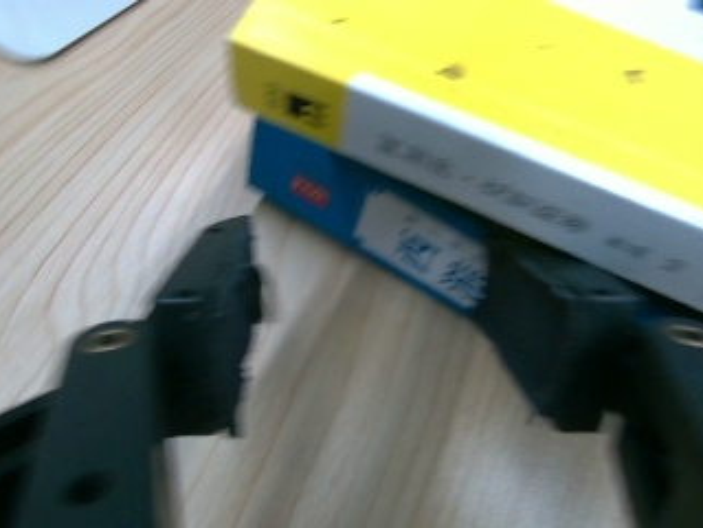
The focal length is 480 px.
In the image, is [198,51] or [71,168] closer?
[71,168]

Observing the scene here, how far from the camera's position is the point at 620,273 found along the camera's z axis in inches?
3.04

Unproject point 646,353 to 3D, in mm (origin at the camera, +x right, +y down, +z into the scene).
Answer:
(41, 12, 67)

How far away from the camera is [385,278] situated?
130 millimetres

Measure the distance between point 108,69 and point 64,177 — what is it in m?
0.049

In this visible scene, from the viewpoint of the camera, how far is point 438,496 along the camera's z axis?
0.103 m

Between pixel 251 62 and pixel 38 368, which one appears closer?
pixel 251 62

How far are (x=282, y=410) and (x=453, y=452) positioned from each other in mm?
40

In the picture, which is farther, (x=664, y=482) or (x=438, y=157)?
(x=438, y=157)

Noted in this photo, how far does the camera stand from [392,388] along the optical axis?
0.115m

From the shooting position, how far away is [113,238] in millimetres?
128

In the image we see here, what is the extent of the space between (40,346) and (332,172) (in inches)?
3.19

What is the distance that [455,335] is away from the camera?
123mm

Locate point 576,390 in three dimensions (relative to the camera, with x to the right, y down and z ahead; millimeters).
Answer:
(35, 20, 75)

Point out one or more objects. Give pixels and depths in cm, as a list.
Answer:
- blue book [392,225]: 11.5 cm

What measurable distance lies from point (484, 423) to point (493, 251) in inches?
1.80

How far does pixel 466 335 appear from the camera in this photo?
124mm

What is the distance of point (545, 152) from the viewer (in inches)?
3.08
